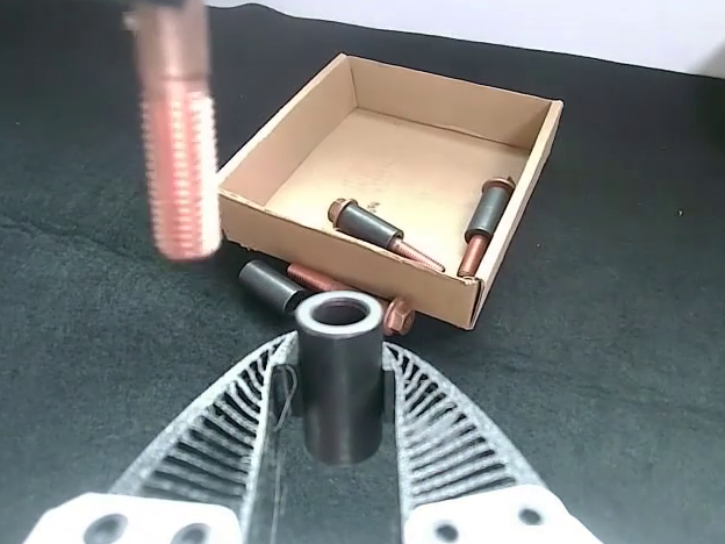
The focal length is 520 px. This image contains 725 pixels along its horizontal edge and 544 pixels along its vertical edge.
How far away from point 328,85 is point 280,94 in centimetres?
7.0

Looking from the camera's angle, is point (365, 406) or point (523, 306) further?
point (523, 306)

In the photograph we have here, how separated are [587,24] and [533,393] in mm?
322

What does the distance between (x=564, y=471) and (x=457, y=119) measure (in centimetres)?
23.6

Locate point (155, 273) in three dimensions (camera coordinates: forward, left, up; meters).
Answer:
(0.304, 0.119, -0.001)

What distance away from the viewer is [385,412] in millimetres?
125

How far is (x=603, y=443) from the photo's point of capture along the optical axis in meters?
0.225

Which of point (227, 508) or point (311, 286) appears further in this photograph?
point (311, 286)

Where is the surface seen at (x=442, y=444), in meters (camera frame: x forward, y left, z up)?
(0.095, -0.014, -0.031)

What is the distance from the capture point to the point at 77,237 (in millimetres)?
326

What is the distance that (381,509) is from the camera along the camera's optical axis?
214 millimetres

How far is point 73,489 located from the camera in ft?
0.743

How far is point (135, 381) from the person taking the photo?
0.847 ft

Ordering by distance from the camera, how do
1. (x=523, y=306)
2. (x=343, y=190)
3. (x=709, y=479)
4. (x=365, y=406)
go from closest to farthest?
1. (x=365, y=406)
2. (x=709, y=479)
3. (x=523, y=306)
4. (x=343, y=190)

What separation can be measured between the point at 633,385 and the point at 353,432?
6.94 inches

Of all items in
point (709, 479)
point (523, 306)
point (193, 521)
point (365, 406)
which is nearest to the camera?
point (193, 521)

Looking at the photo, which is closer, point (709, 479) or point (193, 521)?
point (193, 521)

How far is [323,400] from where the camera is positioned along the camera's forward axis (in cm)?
11.9

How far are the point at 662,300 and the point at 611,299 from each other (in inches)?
1.01

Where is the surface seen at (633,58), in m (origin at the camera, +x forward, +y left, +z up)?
(0.418, -0.218, 0.171)

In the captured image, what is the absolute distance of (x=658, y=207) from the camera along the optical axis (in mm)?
315

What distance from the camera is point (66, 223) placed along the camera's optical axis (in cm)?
33.5

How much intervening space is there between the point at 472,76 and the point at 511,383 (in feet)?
0.903
